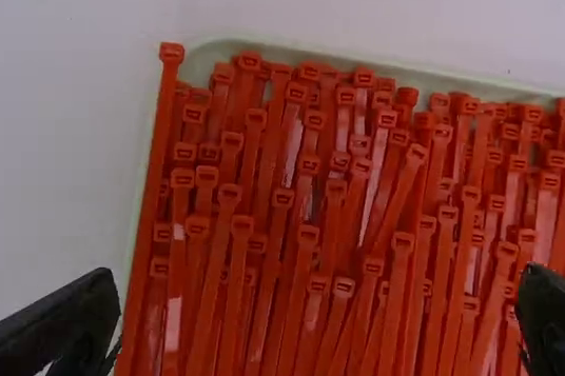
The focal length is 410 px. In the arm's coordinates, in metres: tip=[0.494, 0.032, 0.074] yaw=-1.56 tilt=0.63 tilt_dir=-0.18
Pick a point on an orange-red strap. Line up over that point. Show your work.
Orange-red strap: pixel (173, 53)
Where the gripper would land: (291, 248)
Error right in the image ≈ -0.051 m
Error up in the image ≈ 0.083 m
Image right, in the arm's axes = (cos(yaw), sin(yaw)) = (cos(-1.56), sin(-1.56)) = (0.011, -1.000)
Image up, in the arm's axes = (-sin(yaw), cos(yaw)) = (1.000, 0.011)
Move = error right · image right + error up · image up = -0.051 · (0.011, -1.000) + 0.083 · (1.000, 0.011) = (0.082, 0.052) m
Goal = tip + move = (0.494, 0.032) + (0.082, 0.052) = (0.576, 0.084) m
Length of the move = √(0.082² + 0.052²) = 0.097 m
Lined up to begin with (within 0.02 m)? 0.097 ≥ 0.02, so no
